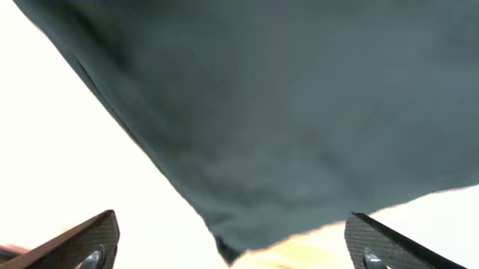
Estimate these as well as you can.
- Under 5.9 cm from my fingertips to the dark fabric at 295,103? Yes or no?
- no
